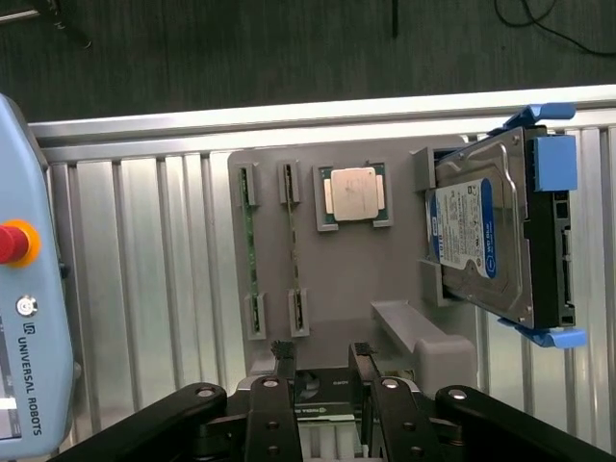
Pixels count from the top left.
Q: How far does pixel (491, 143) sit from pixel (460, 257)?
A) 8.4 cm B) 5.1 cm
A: A
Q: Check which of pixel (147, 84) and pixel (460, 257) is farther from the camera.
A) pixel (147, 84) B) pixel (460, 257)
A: A
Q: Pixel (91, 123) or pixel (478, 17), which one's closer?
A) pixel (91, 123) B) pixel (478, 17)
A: A
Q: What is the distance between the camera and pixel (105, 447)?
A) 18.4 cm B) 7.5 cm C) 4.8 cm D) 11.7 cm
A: B
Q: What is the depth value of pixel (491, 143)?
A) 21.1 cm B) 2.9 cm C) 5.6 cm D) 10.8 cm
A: A
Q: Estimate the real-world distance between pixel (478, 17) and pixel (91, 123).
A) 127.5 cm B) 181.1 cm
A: A
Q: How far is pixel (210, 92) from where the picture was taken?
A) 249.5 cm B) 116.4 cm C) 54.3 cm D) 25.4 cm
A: B
